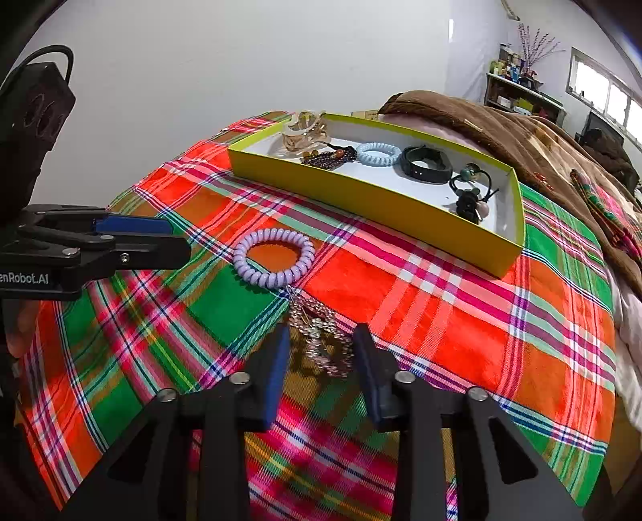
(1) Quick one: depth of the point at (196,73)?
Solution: Its depth is about 58.0 cm.
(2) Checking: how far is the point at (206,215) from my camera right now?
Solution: Looks like 20.1 cm.
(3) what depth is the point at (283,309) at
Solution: 13.8 cm, roughly.
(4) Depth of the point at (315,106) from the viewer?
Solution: 92.8 cm.
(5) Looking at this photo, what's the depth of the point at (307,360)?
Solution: 12.0 cm.
